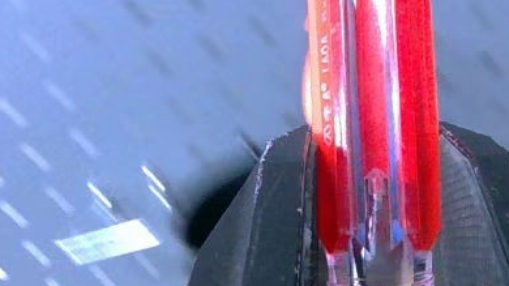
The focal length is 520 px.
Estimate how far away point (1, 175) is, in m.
0.252
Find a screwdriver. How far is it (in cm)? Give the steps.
Position in the image: (373, 119)
Edge pixels: (318, 151), (439, 144)
Size in the image = sqrt((439 - 318)^2 + (151 - 144)^2) = 121 px
Real size ≈ 2.2 cm
Depth = focal length * real size / size in the image = 520 * 2.2 / 121 = 9.5 cm
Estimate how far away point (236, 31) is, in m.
0.238
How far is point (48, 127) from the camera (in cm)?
24.7
